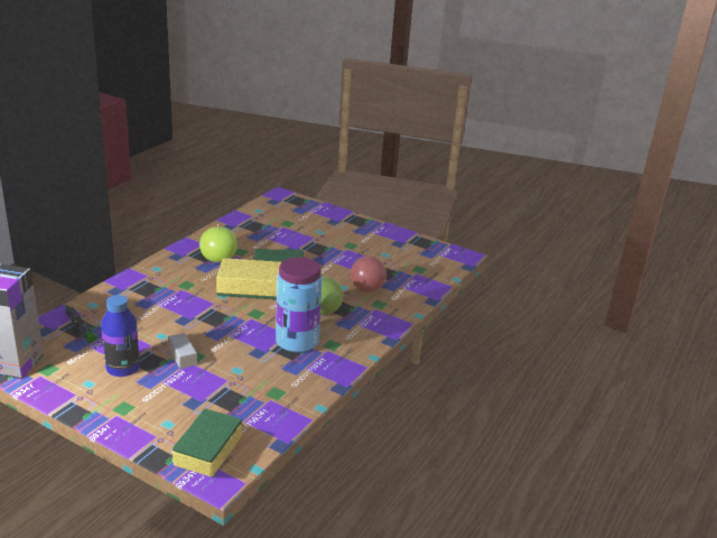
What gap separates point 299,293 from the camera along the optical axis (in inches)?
51.99

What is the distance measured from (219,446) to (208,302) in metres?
0.418

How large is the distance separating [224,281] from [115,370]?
28.3cm

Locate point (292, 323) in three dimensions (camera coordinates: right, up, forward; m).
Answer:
(-0.106, -0.088, 1.350)

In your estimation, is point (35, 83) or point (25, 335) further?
point (35, 83)

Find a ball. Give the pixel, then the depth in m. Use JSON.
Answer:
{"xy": [368, 274], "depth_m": 1.523}

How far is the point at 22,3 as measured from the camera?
99.05 inches

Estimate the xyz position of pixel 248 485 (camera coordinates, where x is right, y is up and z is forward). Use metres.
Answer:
(-0.147, -0.289, 1.117)

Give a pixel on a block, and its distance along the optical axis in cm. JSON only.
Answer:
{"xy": [182, 350], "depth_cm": 132.7}

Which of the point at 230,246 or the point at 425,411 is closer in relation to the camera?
the point at 230,246

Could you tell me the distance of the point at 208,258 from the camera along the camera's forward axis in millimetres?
1602

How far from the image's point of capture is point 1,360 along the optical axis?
4.153 feet

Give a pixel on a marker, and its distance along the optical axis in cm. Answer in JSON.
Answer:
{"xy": [80, 324], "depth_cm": 138.6}

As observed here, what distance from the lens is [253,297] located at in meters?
1.518

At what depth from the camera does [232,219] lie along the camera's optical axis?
178.7 centimetres

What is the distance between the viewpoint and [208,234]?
5.222 ft

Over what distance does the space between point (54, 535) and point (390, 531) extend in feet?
2.691

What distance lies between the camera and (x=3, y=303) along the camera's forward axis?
121.0 cm

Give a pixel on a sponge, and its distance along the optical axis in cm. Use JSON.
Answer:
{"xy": [248, 278], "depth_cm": 150.2}

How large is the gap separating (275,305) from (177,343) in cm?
22.1

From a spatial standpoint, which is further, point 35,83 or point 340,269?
point 35,83
